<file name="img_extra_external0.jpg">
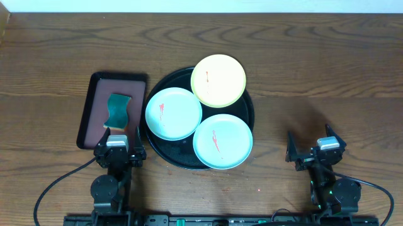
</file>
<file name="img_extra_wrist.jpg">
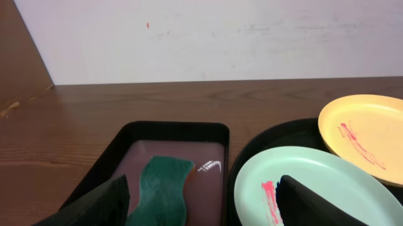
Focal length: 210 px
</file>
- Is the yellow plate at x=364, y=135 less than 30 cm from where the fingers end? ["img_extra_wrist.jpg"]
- No.
